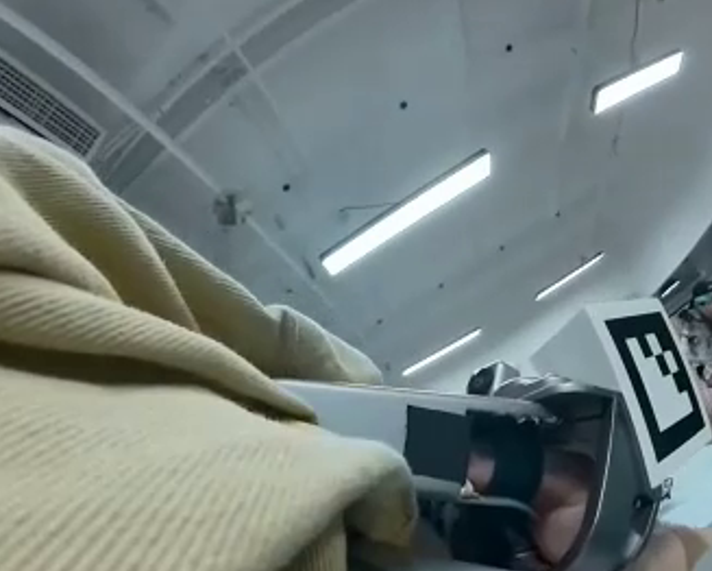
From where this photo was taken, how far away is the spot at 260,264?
2.916 m
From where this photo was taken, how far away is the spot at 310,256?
3.151 m
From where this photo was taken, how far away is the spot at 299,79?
1.906 m
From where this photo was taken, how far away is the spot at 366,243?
2.055 m
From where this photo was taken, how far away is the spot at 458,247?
4.380 m
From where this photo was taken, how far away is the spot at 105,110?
1.268 m
